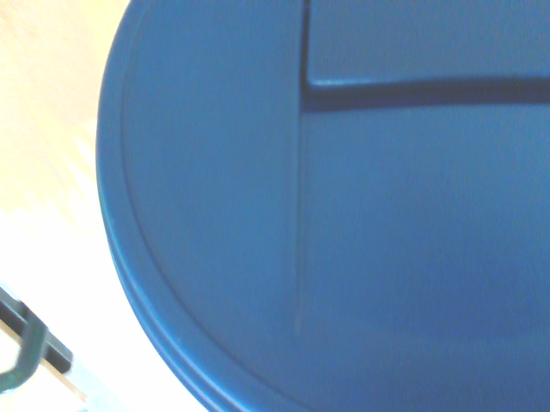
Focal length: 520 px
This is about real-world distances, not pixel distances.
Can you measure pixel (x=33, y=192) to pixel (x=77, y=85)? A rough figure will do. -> 8 centimetres
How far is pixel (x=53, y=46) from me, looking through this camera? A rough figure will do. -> 31 centimetres
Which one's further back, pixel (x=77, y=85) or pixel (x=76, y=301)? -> Pixel (x=76, y=301)
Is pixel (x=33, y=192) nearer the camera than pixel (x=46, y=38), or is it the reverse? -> Pixel (x=46, y=38)
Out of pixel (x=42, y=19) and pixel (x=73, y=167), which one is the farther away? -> Pixel (x=73, y=167)
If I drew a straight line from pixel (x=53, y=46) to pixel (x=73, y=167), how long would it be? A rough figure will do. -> 8 centimetres
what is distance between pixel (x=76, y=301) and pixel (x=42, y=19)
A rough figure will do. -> 21 centimetres
